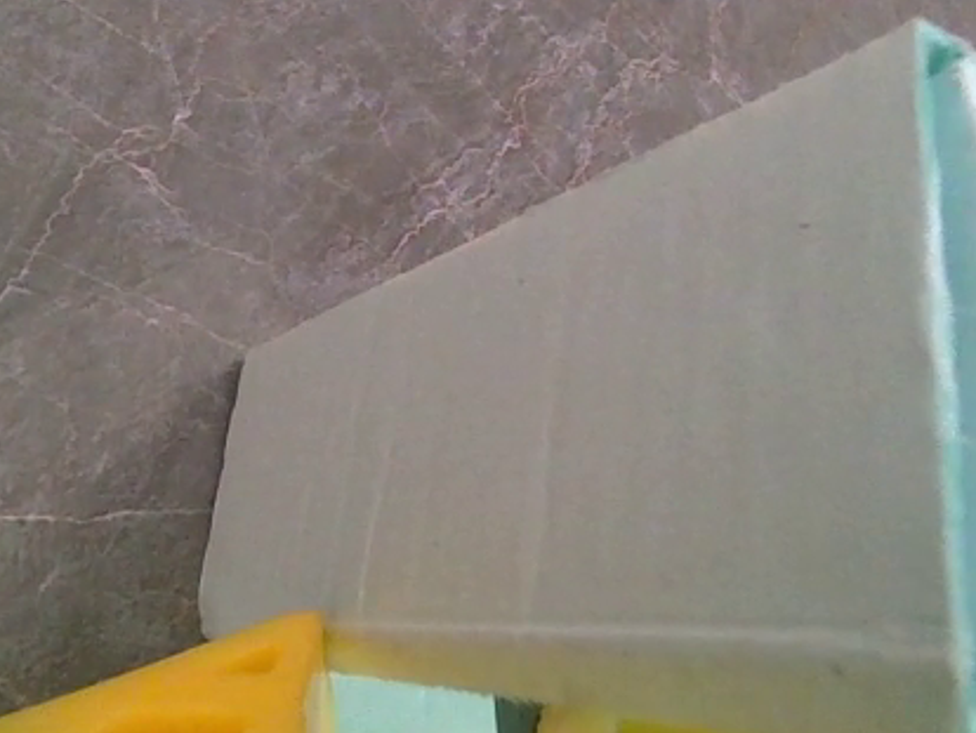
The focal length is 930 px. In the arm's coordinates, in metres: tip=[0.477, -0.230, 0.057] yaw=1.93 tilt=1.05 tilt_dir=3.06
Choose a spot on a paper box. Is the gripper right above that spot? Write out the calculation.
Paper box: at (604, 456)
Where the gripper would land: (415, 635)
Offset right in the picture ≈ -0.009 m (as if seen from straight overhead; perspective puts the point's pixel right of the landing spot)
Offset up in the picture ≈ 0.009 m
Picture right, in the arm's axes = (cos(yaw), sin(yaw)) = (cos(1.93), sin(1.93)) = (-0.352, 0.936)
Picture up, in the arm's axes = (-sin(yaw), cos(yaw)) = (-0.936, -0.352)
Move = offset right × picture right + offset up × picture up = -0.009 × (-0.352, 0.936) + 0.009 × (-0.936, -0.352) = (-0.005, -0.012) m
Goal = tip + move = (0.477, -0.230) + (-0.005, -0.012) = (0.472, -0.242) m
Distance to move = √((-0.005)² + (-0.012)²) = 0.013 m
Lined up (within 0.02 m)? 0.013 < 0.02, so yes
